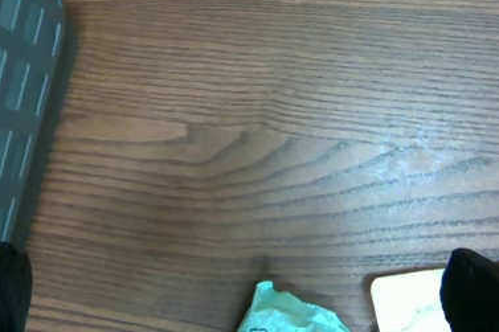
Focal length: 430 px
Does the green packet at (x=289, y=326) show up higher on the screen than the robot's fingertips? no
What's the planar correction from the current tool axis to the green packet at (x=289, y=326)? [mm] right 31 mm; down 133 mm
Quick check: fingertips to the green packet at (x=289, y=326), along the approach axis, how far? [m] 0.088 m
